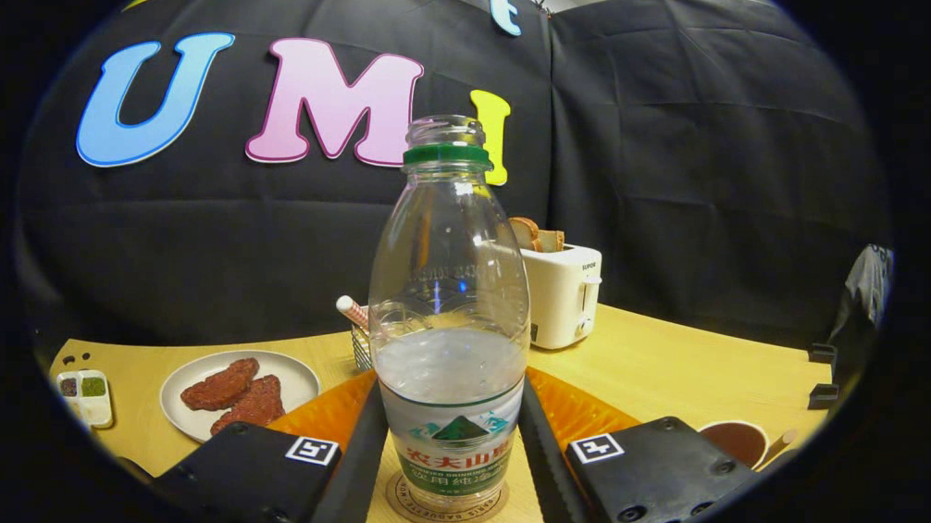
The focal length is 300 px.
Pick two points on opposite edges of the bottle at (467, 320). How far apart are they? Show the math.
Real size ≈ 5.6 cm
Edge pixels: (368, 320), (529, 320)
Size in pixels = 529 − 368 = 161 px
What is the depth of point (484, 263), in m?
0.094
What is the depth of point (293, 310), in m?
0.457
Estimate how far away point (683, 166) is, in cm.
71.6
